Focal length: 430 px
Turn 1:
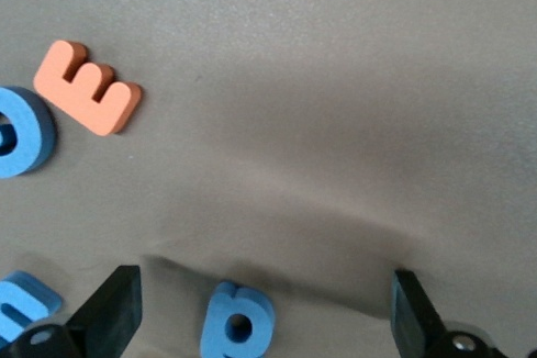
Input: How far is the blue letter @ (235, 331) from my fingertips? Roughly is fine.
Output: My estimate: 19 millimeters.
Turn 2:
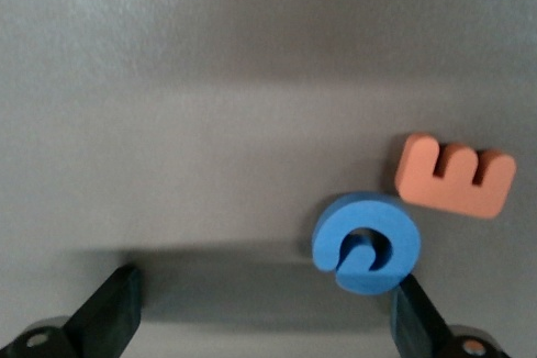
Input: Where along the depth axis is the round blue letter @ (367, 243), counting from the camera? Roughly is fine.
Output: That's 136 millimeters.
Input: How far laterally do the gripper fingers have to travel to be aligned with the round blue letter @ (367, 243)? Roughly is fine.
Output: Maybe 34 millimeters to the right.
